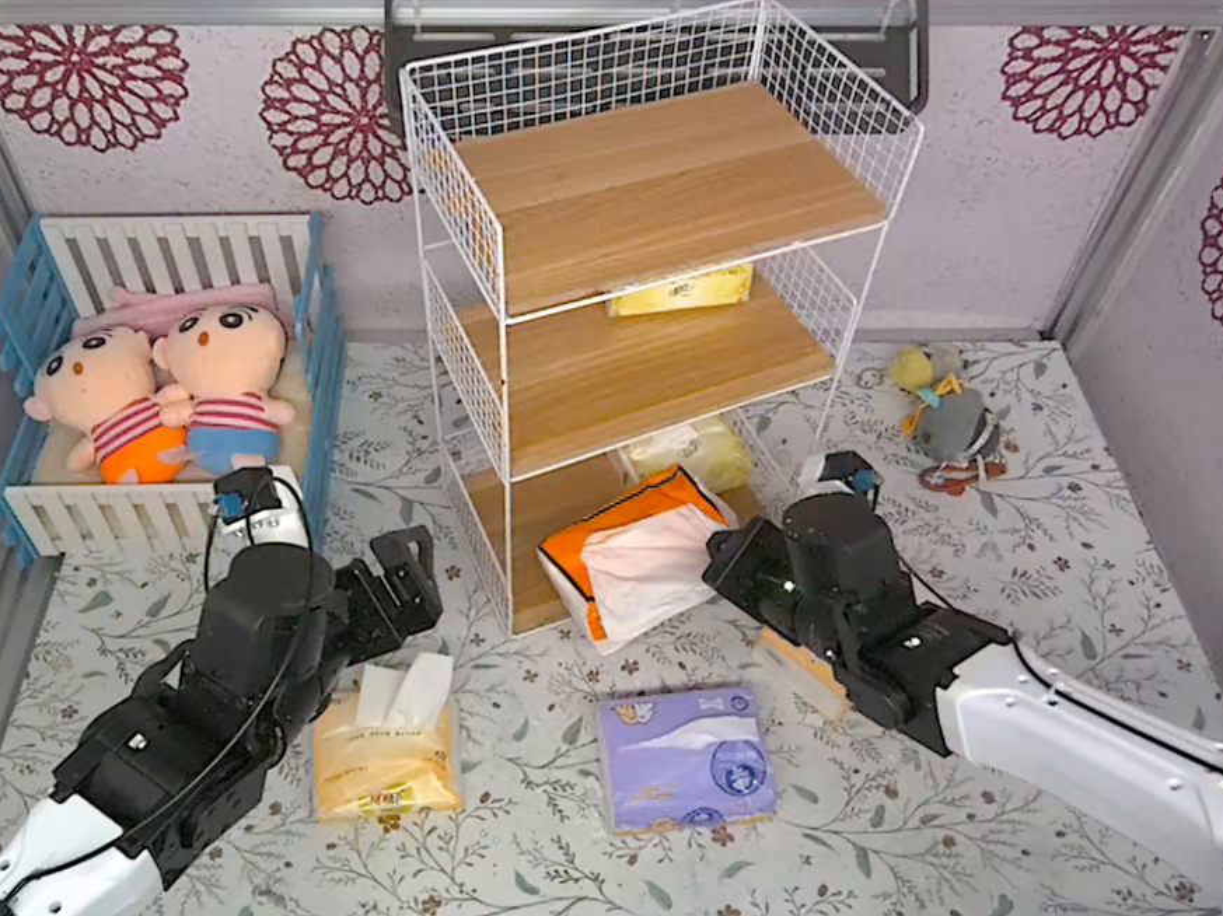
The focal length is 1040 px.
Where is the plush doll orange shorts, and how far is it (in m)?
(104, 387), 1.020 m
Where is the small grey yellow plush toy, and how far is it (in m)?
(950, 423), 1.086 m
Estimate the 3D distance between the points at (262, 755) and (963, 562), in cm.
76.5
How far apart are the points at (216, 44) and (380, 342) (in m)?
0.381
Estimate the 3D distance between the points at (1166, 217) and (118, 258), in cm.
110.0
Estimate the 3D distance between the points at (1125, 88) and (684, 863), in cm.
87.1
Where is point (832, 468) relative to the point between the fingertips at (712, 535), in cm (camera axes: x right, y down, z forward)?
7.8, -5.9, -8.2
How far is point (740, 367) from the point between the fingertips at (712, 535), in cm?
14.4
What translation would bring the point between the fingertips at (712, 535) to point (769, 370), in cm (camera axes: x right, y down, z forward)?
4.5, -13.9, -1.6
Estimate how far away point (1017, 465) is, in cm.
112.9
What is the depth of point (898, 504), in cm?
108.8
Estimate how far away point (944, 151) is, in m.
1.107
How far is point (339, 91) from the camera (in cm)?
104.3
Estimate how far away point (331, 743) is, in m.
0.871
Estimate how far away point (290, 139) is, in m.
1.083
